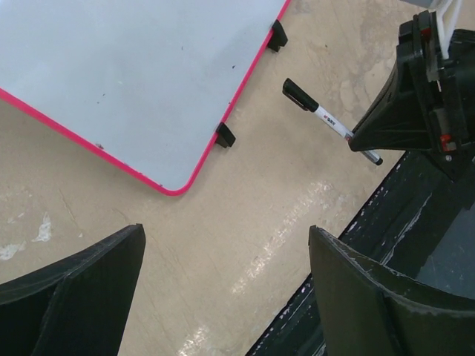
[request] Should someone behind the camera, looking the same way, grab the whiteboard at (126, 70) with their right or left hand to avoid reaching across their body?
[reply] left
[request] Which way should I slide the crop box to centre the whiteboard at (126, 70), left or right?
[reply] left
